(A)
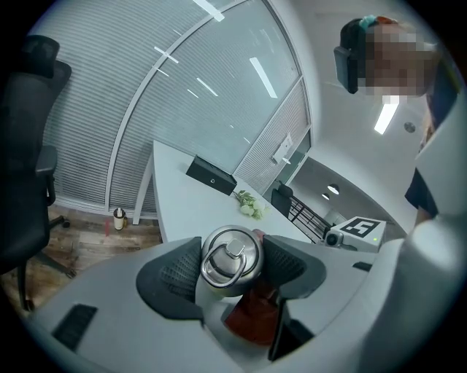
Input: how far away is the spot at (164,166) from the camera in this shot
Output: 40.5 cm
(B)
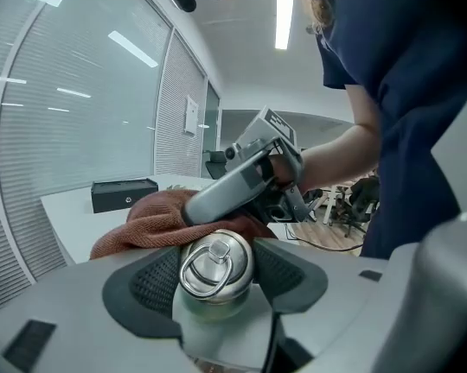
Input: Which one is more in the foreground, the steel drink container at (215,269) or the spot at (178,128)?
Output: the steel drink container at (215,269)
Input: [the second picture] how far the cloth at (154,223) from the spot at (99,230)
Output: 34.3 cm
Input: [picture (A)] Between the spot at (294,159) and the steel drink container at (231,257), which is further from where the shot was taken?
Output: the spot at (294,159)
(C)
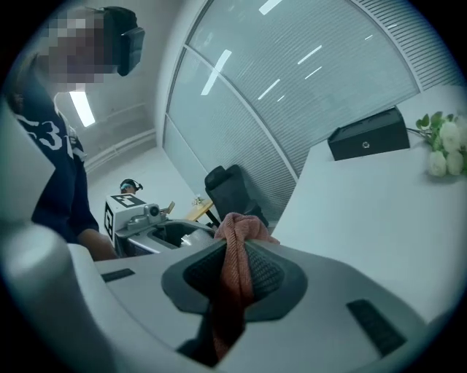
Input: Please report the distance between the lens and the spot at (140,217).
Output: 14.1 cm
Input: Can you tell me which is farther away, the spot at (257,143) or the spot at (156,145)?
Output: the spot at (156,145)
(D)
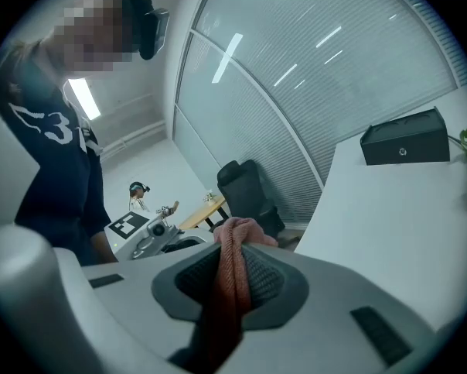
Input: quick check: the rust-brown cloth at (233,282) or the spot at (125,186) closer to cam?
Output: the rust-brown cloth at (233,282)
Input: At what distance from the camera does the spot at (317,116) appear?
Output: 55.4 cm
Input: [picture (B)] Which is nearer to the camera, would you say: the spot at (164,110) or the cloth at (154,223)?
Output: the cloth at (154,223)
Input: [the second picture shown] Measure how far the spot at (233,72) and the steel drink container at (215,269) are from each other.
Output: 365.7 cm
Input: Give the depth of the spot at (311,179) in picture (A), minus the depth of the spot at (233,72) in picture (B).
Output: 41.7 cm
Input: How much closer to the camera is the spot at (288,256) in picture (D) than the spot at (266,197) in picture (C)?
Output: 112.8 cm
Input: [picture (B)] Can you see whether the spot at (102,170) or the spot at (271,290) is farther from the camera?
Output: the spot at (102,170)
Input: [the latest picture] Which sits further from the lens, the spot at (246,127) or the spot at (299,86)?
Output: the spot at (246,127)
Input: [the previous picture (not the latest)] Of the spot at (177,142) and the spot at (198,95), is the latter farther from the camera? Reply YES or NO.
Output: NO
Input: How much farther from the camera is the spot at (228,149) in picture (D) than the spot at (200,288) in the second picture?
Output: 125.0 cm
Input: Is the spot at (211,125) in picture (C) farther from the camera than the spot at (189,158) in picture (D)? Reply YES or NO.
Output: NO
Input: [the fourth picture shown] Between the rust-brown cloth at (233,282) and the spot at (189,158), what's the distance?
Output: 249.0 cm
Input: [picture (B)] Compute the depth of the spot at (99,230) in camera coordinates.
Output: 23.0 cm
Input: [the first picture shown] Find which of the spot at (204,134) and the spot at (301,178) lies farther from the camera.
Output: the spot at (301,178)
